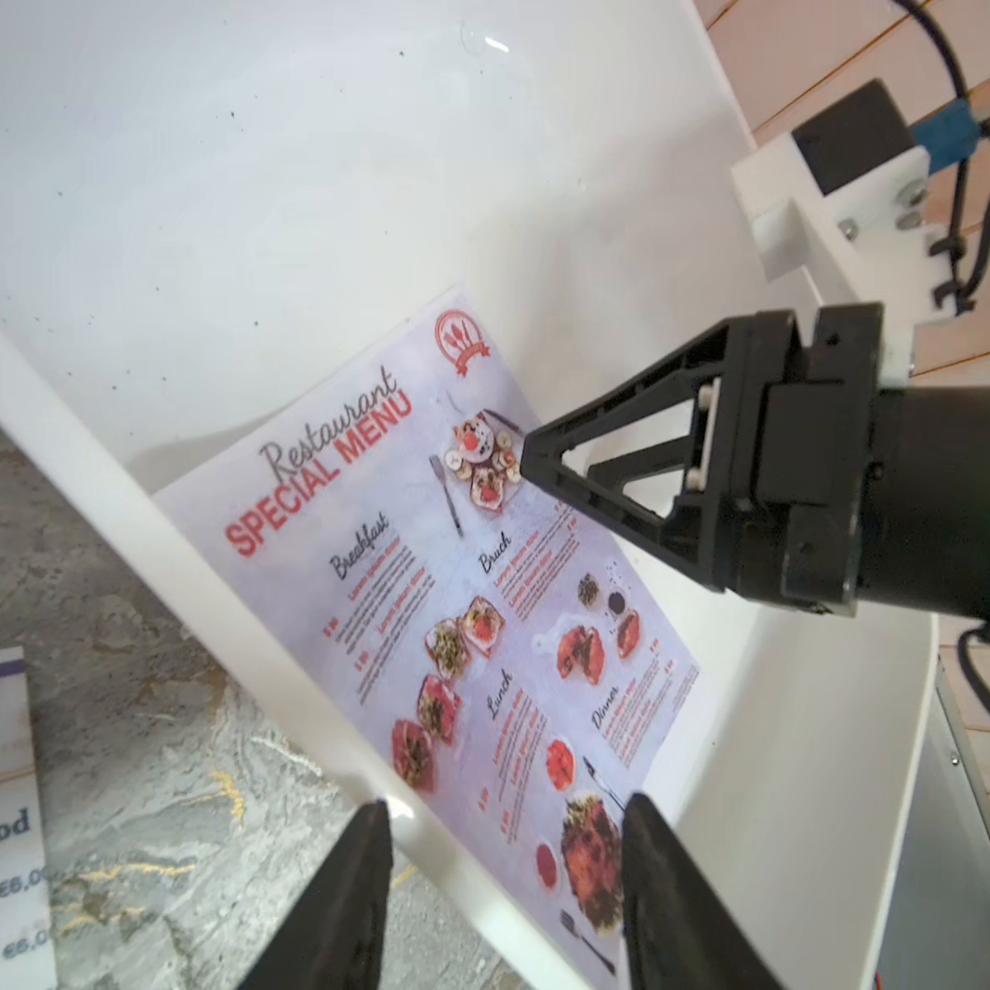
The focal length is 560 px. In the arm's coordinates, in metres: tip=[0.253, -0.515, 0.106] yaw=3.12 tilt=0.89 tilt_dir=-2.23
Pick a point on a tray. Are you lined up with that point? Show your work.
Tray: pixel (154, 215)
Where the gripper would land if lowered straight down: (332, 741)
Error right in the image ≈ -0.059 m
Error up in the image ≈ 0.131 m
Image right, in the arm's axes = (cos(yaw), sin(yaw)) = (cos(3.12), sin(3.12)) = (-1.000, 0.022)
Image up, in the arm's axes = (-sin(yaw), cos(yaw)) = (-0.022, -1.000)
Move = error right * image right + error up * image up = -0.059 * (-1.000, 0.022) + 0.131 * (-0.022, -1.000) = (0.056, -0.132) m
Target = tip + move = (0.253, -0.515) + (0.056, -0.132) = (0.309, -0.647) m
Length of the move = sqrt(0.056^2 + (-0.132)^2) = 0.143 m
Lined up (within 0.02 m)? 0.143 >= 0.02, so no
